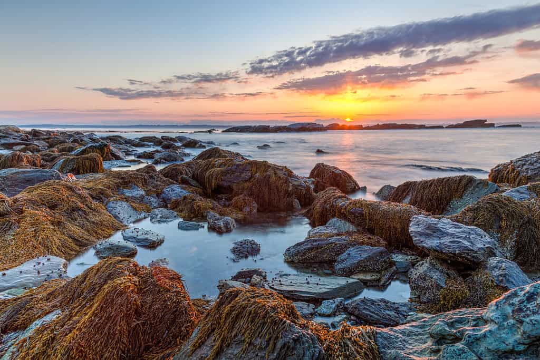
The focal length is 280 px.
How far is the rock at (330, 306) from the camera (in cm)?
358.6
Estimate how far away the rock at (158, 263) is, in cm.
483.2
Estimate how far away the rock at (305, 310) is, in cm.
357.2
